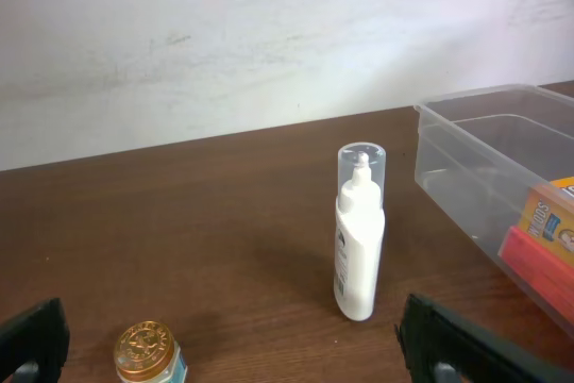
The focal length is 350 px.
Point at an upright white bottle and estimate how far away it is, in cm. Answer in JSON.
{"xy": [360, 234], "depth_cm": 22.5}
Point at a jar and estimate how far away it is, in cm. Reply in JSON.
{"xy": [149, 354], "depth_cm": 21.8}
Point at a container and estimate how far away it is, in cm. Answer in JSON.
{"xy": [491, 128], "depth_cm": 40.1}
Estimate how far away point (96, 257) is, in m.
0.386
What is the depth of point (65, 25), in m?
0.519
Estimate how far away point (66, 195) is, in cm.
51.8
